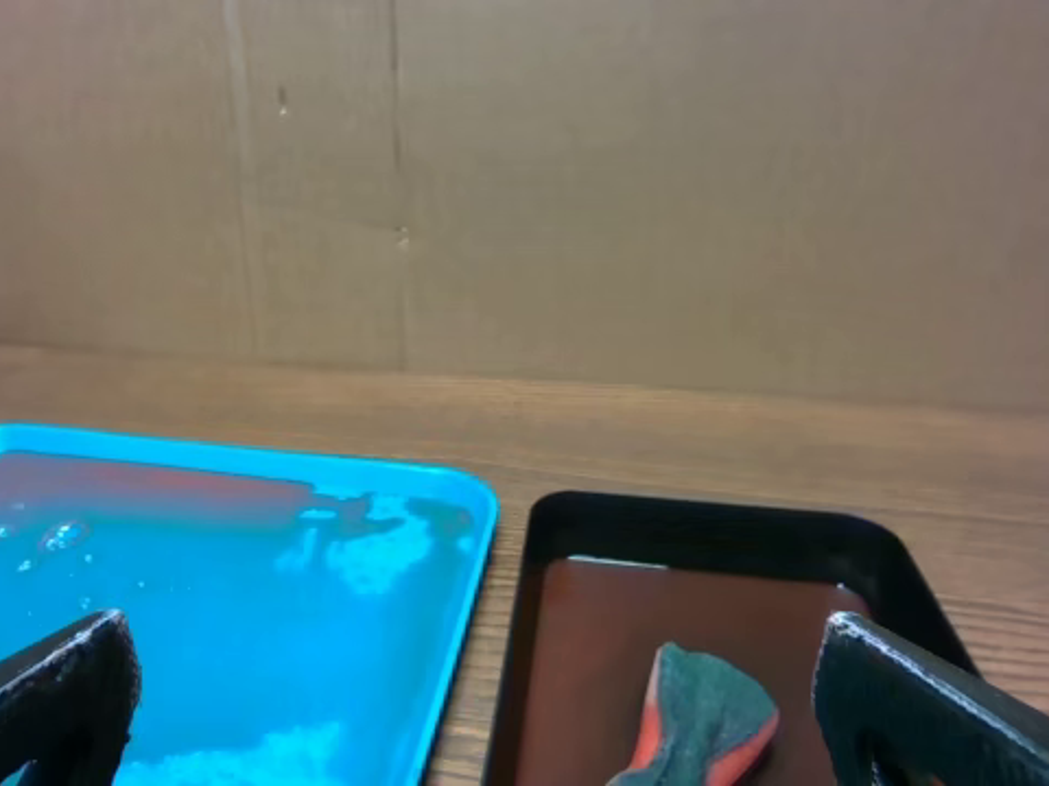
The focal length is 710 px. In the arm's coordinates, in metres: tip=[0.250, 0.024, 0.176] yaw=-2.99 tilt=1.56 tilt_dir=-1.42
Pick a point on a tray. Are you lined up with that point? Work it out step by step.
Tray: at (217, 444)
Spot straight below the gripper: below the image
Offset right in the image ≈ -0.185 m
Offset up in the image ≈ 0.367 m
Image right, in the arm's axes = (cos(yaw), sin(yaw)) = (cos(-2.99), sin(-2.99)) = (-0.989, -0.151)
Image up, in the arm's axes = (-sin(yaw), cos(yaw)) = (0.151, -0.989)
Move = offset right × image right + offset up × image up = -0.185 × (-0.989, -0.151) + 0.367 × (0.151, -0.989) = (0.238, -0.335) m
Target = tip + move = (0.250, 0.024) + (0.238, -0.335) = (0.488, -0.311) m
Distance to move = √(0.238² + (-0.335)²) = 0.411 m
Lined up (within 0.02 m)? 0.411 ≥ 0.02, so no
